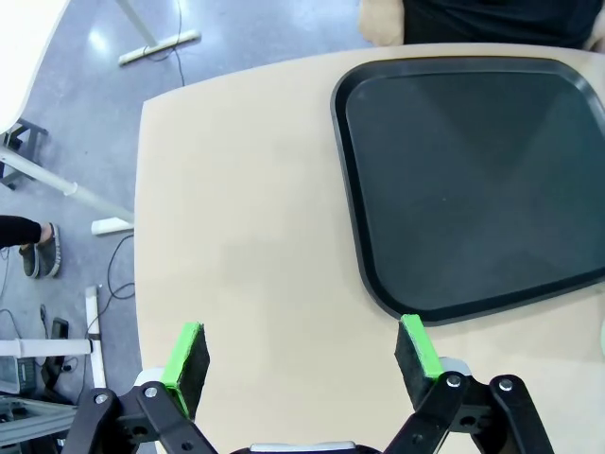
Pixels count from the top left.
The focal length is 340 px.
Quick one: depth of the table at (237, 237)? Round it.
=> 0.3 m
Can you tell if the spot at pixel (47, 147) is more than 0.8 m away from the camera?
=> yes
Compute the depth of the spot at pixel (61, 33) in camera coordinates. Round it.
=> 1.9 m
Depth check: which is nearer the camera, the spot at pixel (119, 185) or the spot at pixel (574, 173)?
=> the spot at pixel (574, 173)
distance camera the spot at pixel (26, 303)
Round it.
=> 1.4 m
Need to know the nearer one: the spot at pixel (46, 59) or the spot at pixel (137, 236).
=> the spot at pixel (137, 236)
what's the real distance the table at (237, 237) to the spot at pixel (61, 33)
Round it.
=> 2.9 m
what is distance between the spot at pixel (119, 185) and the spot at pixel (574, 173)
Round it.
=> 1.6 m
